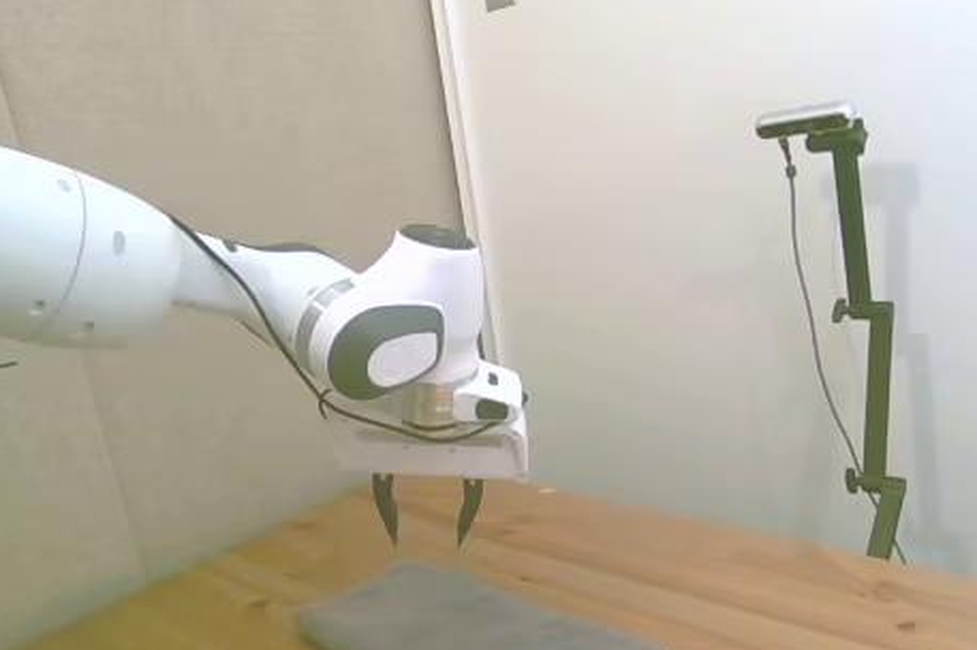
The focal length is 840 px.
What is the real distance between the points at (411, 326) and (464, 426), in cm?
14.9
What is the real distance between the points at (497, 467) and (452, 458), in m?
0.045
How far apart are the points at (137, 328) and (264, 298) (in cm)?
18.3
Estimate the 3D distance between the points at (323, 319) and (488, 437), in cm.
22.1
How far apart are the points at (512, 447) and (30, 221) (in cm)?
46.3
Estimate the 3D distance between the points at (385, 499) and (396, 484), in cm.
2.3
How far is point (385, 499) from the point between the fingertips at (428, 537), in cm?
7.2
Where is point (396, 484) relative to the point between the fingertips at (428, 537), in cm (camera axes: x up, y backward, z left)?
6.4, 4.9, 2.6
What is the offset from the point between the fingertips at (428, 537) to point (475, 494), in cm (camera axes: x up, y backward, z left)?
5.2, 4.2, -5.3
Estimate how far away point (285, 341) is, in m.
0.687
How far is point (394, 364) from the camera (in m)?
0.678
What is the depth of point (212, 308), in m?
0.684
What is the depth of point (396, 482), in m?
0.842
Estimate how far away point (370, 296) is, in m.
0.669
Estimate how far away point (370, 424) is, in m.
0.801
